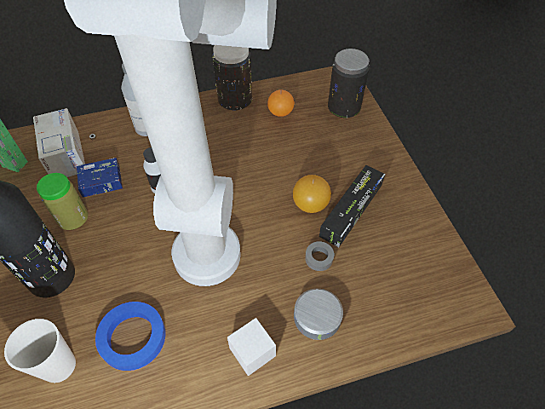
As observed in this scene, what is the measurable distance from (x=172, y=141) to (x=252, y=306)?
1.275ft

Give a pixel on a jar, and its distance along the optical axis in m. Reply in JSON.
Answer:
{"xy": [62, 201], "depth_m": 0.876}

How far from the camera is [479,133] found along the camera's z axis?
2.42 meters

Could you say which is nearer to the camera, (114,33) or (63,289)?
(114,33)

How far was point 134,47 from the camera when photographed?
47.0 cm

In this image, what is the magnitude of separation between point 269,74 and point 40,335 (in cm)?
218.0

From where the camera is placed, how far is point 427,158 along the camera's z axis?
7.606ft

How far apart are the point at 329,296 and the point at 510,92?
2.28 m

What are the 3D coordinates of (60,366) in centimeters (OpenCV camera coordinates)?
(-33.3, 25.5, 73.9)

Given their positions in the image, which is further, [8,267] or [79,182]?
[79,182]

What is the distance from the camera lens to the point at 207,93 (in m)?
1.19

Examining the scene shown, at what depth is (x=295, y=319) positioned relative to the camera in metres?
0.82

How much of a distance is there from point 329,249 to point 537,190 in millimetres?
1730

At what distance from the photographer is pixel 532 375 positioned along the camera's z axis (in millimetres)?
1711

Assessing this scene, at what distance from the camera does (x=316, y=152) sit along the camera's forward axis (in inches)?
42.26

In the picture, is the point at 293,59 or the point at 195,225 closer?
the point at 195,225

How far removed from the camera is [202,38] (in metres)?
0.62

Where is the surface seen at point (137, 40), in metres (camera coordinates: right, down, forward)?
(-0.133, -0.161, 0.462)

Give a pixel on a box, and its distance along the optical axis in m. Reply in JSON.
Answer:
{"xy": [351, 206], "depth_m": 0.936}
